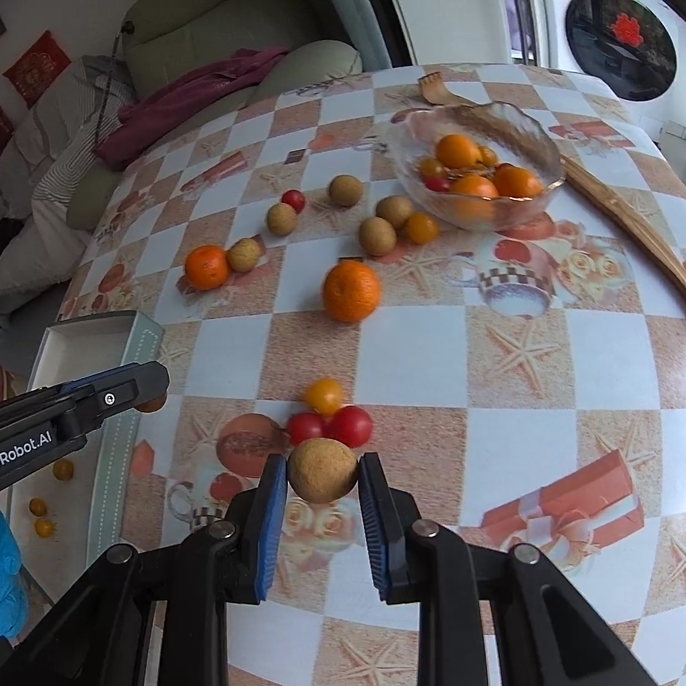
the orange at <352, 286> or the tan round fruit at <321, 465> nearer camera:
the tan round fruit
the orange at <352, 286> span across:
3.4 cm
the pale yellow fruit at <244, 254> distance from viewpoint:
24.2 cm
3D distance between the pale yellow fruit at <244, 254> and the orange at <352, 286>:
10.3 cm
